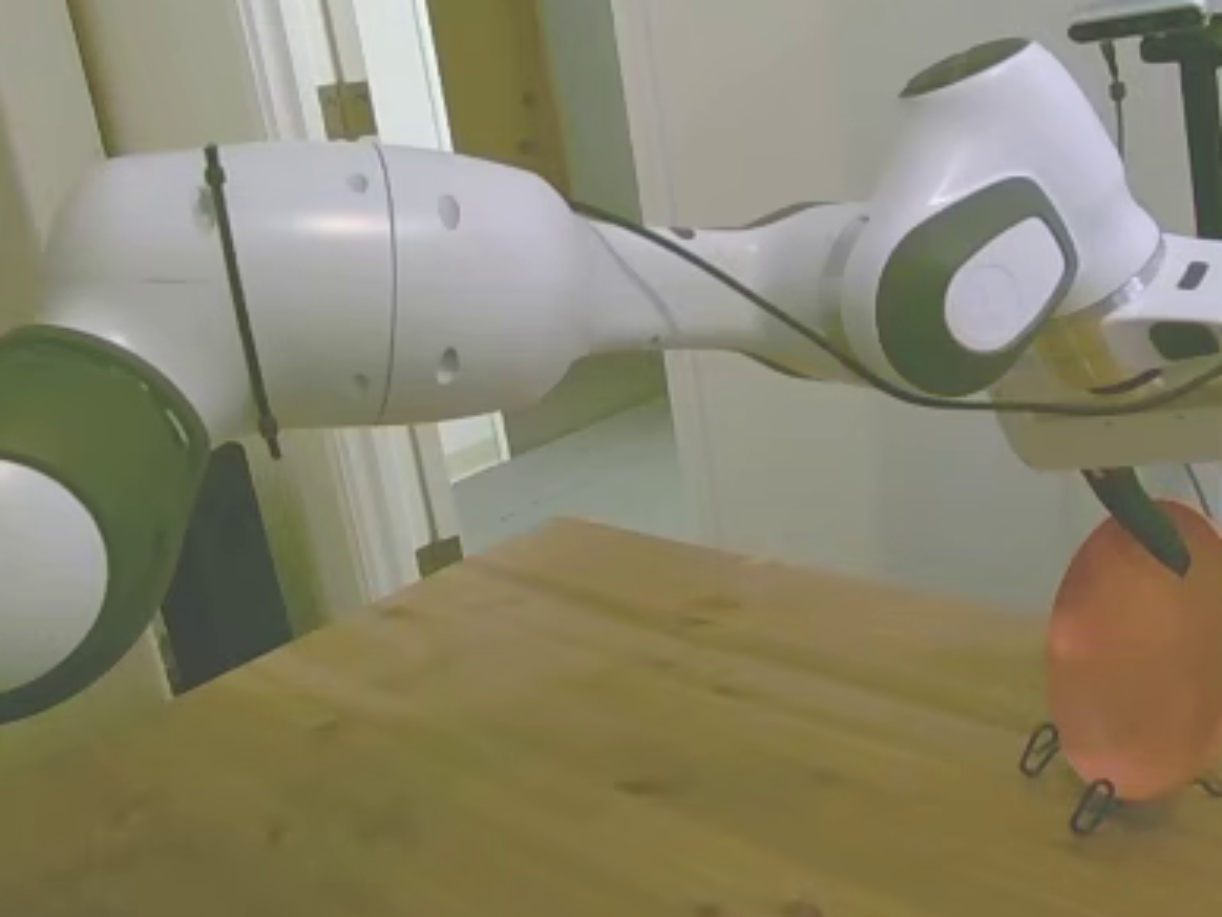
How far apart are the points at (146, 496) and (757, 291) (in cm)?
33.9
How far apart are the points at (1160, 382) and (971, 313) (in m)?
0.154
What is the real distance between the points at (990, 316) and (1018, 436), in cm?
19.8
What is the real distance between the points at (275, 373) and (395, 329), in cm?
4.6
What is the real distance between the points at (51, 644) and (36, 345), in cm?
8.9
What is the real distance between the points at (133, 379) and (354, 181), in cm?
10.1
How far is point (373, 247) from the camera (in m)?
0.424
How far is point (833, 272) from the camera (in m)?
0.579
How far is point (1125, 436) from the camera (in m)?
0.678
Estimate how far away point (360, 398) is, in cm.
44.3
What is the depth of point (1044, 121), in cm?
57.0
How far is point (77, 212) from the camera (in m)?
0.404
